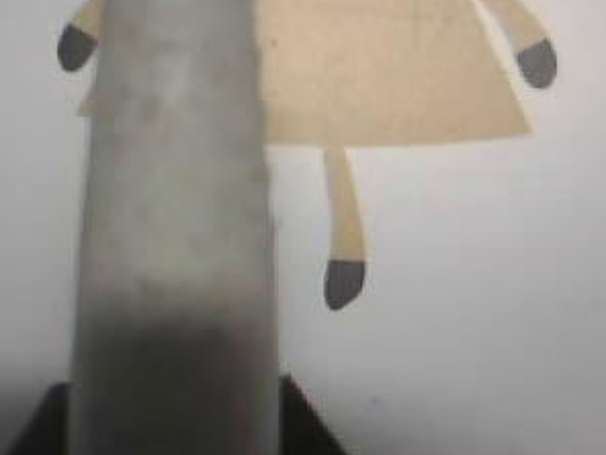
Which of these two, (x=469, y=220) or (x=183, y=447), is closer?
(x=183, y=447)

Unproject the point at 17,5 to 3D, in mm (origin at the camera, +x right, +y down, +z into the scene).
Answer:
(-40, -31, 140)

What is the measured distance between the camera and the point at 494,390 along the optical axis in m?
0.14

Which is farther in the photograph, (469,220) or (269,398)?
(469,220)

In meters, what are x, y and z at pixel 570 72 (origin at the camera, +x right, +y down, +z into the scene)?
(0.035, -0.020, 0.138)

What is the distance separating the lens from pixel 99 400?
8.8 centimetres

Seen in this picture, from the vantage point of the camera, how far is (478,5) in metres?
0.14

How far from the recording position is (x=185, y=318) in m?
0.09

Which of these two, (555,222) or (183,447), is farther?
(555,222)

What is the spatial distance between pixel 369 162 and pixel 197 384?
5.7 centimetres

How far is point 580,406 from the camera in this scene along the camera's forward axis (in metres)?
0.14

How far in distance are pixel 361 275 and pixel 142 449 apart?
2.25 inches

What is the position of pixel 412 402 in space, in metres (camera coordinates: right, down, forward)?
(0.015, 0.024, 0.138)

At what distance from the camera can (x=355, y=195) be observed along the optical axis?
0.14 meters

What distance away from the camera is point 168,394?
8.9cm

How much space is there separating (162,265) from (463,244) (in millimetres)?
58

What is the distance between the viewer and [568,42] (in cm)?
13.8

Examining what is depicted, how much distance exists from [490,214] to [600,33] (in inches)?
1.07

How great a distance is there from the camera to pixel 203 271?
92 mm

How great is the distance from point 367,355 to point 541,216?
0.03 metres
